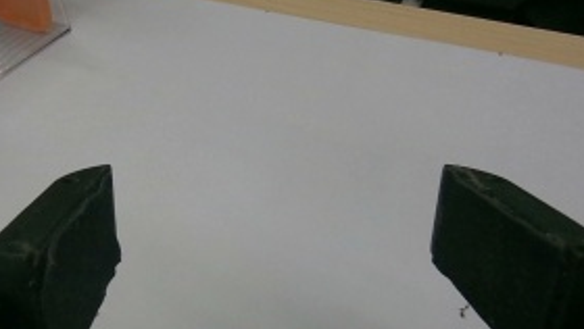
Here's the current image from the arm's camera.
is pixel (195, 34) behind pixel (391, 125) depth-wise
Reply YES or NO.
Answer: YES
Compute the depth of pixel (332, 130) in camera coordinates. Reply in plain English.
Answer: I'd estimate 31.1 cm.
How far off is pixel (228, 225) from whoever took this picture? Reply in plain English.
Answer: Roughly 25.4 cm.
